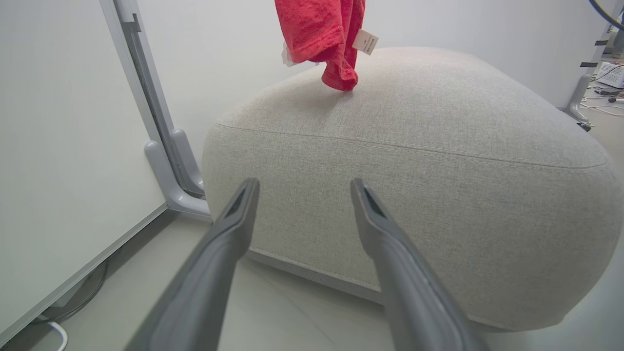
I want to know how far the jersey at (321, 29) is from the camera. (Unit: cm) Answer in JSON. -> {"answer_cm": 30.1}
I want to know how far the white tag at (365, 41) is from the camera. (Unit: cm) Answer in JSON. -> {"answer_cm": 34.2}
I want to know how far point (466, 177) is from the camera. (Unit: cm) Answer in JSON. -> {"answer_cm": 24.0}
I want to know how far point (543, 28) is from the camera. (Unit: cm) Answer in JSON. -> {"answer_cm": 81.9}
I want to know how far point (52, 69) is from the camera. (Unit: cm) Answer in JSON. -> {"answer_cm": 36.4}
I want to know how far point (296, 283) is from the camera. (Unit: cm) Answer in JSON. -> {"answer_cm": 49.1}
